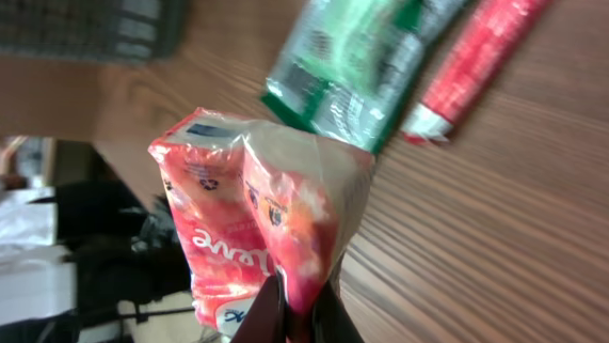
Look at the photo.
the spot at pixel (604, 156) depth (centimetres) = 19.0
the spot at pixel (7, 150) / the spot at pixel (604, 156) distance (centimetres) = 210.1
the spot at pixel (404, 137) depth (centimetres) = 26.7
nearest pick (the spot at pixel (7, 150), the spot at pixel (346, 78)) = spot at pixel (346, 78)
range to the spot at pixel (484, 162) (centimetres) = 23.1
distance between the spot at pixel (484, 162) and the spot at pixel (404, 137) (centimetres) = 6.0
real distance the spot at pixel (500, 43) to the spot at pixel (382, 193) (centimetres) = 13.4
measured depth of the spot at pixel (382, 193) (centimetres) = 28.4
